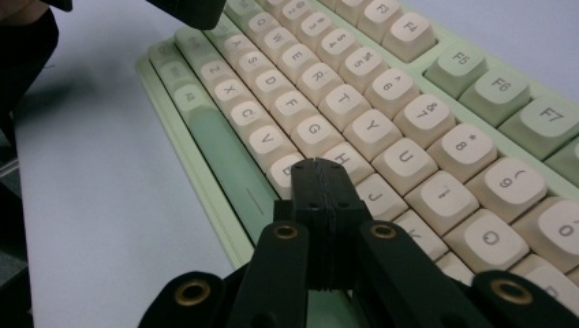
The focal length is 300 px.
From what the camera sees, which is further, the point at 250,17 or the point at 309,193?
the point at 250,17

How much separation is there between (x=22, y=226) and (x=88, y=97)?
266 millimetres

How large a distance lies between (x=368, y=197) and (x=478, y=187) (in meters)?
0.038

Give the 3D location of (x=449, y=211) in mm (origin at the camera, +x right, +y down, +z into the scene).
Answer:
(54, 16, 100)

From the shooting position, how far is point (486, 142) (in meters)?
0.105

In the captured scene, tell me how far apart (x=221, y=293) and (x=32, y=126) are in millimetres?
234

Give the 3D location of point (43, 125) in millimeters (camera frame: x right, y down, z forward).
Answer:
(-172, -27, 206)

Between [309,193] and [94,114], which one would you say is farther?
[94,114]

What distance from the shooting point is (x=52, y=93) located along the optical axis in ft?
0.730

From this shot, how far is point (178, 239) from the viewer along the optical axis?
146 millimetres

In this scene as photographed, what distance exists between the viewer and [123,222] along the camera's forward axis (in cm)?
15.6

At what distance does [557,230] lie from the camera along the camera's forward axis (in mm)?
88

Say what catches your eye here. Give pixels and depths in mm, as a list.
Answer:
- keyboard [381,116]: 123 mm

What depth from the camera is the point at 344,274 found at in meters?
0.074

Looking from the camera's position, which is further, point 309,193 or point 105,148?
point 105,148

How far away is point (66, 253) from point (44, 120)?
11.1cm

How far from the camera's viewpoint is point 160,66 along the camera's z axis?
0.564ft

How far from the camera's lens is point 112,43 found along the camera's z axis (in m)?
0.243
